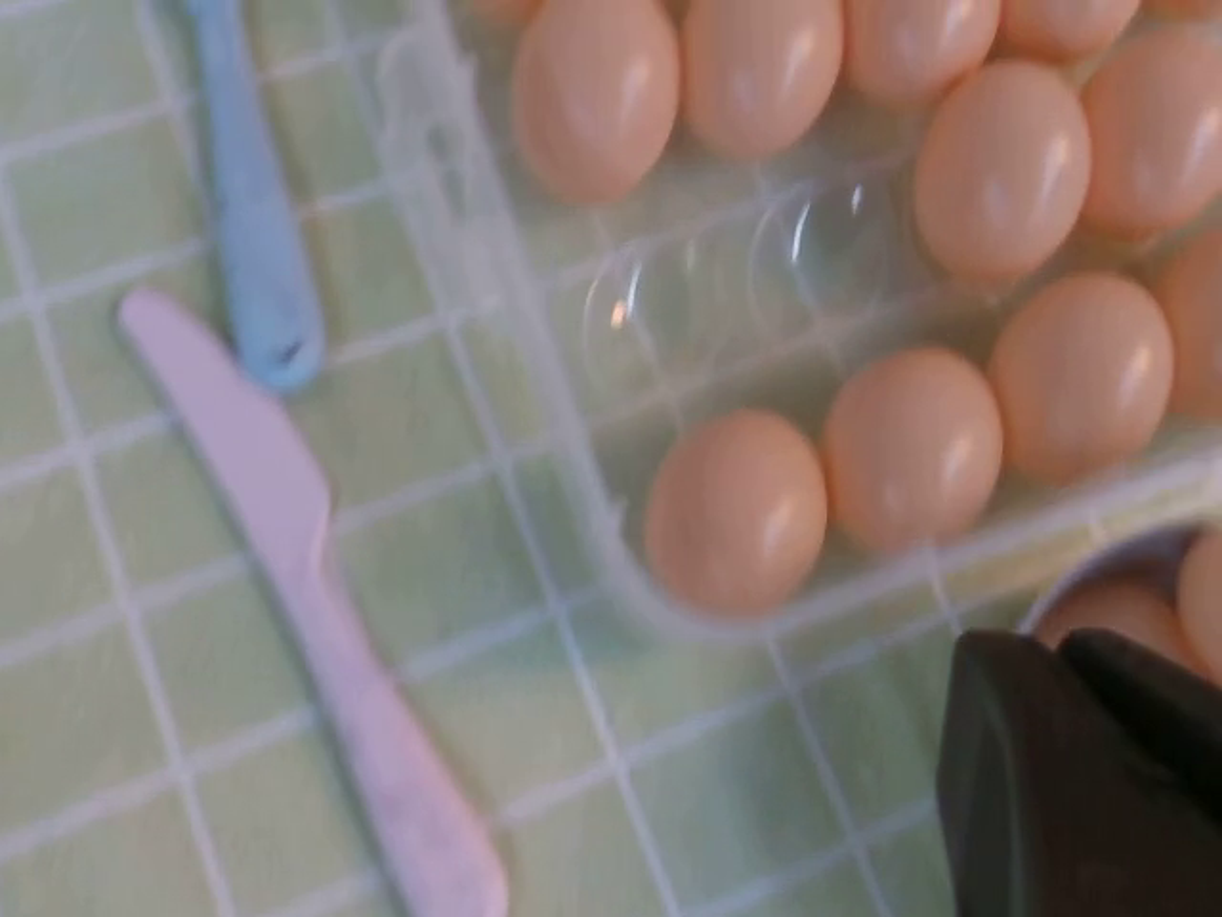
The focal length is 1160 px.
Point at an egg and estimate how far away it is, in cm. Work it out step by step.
Position in the image: (1003, 161)
Edge pixels: (1001, 62), (1001, 281)
Apparent size = 281 − 62 = 219 px
Real size ≈ 5.7 cm
Distance from the camera = focal length × real size / apparent size = 1160 × 5.7 / 219 = 30.2 cm
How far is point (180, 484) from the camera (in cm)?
29.6
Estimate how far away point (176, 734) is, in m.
0.281
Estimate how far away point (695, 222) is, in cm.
32.4
